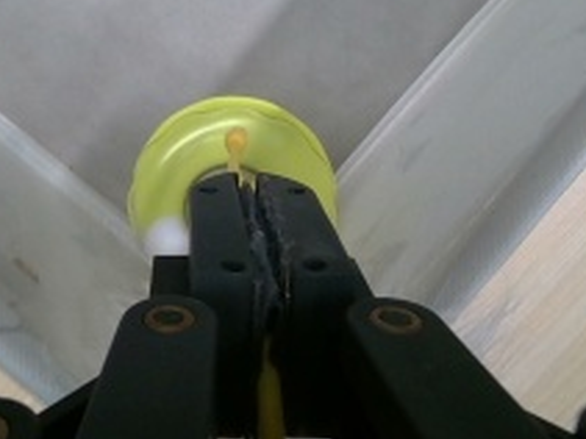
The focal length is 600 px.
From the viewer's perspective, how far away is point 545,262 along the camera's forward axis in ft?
1.15

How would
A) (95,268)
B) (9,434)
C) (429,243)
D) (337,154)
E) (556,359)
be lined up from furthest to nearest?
1. (556,359)
2. (337,154)
3. (95,268)
4. (429,243)
5. (9,434)

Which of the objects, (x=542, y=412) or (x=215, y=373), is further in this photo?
(x=542, y=412)

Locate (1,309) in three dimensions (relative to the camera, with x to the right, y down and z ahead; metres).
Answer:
(-0.072, 0.023, 0.142)

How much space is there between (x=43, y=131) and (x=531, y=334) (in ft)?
0.94

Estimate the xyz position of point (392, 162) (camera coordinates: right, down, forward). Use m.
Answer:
(0.043, -0.026, 0.279)

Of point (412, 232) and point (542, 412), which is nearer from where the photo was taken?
point (412, 232)

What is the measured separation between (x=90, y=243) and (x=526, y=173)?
18.8 cm

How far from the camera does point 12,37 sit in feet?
0.99

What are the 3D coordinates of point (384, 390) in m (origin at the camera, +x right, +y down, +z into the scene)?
(0.009, 0.018, 0.066)

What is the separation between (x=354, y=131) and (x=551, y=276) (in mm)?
132

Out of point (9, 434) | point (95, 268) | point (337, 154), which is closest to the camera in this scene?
point (9, 434)

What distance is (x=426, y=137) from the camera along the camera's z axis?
26.2 centimetres

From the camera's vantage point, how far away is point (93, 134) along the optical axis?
313 millimetres

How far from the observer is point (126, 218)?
0.32 metres

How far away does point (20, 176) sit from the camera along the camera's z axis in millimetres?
270

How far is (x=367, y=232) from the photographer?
0.23m

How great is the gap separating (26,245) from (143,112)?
0.440 ft

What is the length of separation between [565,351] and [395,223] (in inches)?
7.72

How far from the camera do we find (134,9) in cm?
30.7

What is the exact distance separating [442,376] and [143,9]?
0.29 meters

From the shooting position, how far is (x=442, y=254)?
6.24 inches

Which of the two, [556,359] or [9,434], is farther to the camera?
[556,359]
